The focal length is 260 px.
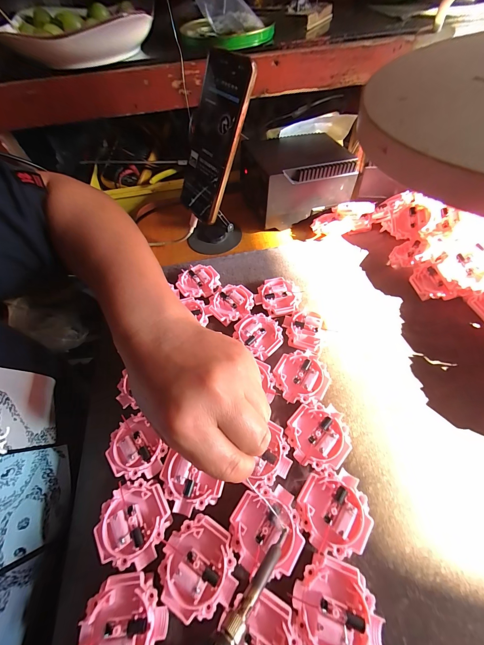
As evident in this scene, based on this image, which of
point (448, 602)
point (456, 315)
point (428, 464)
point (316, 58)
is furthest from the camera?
point (316, 58)

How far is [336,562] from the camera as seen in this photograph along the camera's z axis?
188 mm

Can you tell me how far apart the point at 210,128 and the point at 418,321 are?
32.8cm

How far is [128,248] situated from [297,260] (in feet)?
0.723

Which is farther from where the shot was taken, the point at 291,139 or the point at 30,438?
the point at 291,139

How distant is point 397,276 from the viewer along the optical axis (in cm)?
33.4

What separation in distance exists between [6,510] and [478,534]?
0.366 metres

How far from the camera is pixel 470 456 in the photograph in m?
0.224

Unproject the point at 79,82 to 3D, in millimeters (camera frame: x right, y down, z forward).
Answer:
(-211, -314, 337)

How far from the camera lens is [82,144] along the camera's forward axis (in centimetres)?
56.7

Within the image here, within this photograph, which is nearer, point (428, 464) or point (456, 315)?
point (428, 464)

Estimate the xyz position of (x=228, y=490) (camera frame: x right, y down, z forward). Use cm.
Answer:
(-1.1, 13.7, 22.0)

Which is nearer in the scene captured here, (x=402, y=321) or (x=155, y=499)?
(x=155, y=499)

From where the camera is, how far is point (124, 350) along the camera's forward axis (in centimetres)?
19.4

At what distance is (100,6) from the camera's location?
1.098 ft

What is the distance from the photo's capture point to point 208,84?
28.3 cm

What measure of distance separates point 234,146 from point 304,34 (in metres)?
0.271

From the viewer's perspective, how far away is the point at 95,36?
0.940 ft

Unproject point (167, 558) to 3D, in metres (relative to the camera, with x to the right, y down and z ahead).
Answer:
(-0.053, 0.168, 0.195)

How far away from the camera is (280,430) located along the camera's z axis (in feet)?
0.764

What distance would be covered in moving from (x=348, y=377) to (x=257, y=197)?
30.5cm

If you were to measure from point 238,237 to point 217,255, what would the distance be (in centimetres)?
5.2

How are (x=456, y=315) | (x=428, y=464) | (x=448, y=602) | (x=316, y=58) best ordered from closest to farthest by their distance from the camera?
(x=448, y=602)
(x=428, y=464)
(x=456, y=315)
(x=316, y=58)
